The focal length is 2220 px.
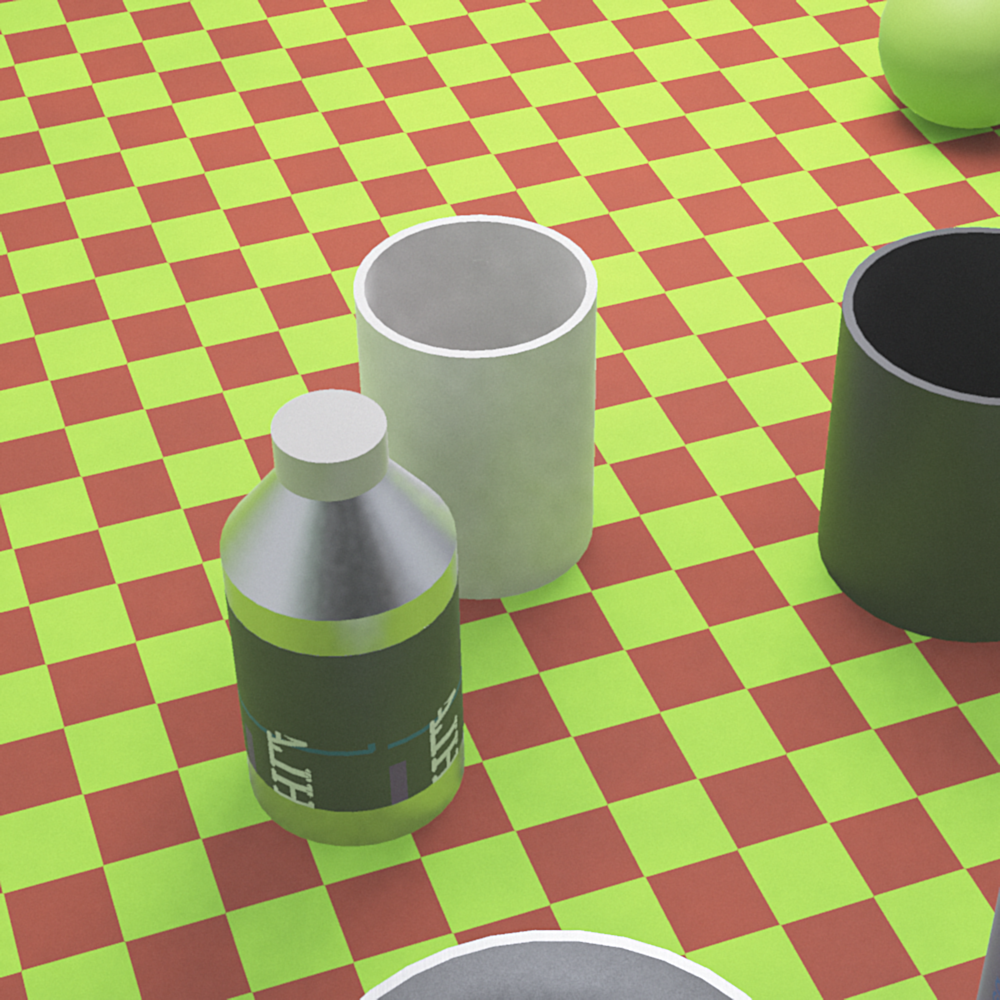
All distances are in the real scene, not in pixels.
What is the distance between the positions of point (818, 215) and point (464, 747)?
1.024 ft

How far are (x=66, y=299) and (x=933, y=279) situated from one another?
32.9 centimetres

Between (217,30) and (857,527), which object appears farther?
(217,30)

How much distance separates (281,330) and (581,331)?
0.625ft

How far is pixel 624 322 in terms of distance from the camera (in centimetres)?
82.4

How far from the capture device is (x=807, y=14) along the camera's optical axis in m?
0.996

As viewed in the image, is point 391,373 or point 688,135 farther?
point 688,135

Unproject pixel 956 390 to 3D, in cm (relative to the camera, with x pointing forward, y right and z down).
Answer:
(74.0, 15.2, -3.6)

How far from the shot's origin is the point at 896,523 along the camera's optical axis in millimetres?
676

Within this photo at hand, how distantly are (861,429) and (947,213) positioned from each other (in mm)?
235

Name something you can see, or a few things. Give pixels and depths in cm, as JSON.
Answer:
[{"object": "mug", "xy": [491, 404], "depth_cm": 66.1}]

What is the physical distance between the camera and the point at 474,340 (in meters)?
0.733

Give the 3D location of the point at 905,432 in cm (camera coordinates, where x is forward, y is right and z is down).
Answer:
(65.3, 11.9, -2.0)

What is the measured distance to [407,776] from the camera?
624 mm

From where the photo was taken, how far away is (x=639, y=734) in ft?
2.190

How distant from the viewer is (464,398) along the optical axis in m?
0.659

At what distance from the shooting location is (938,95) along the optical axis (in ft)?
2.921
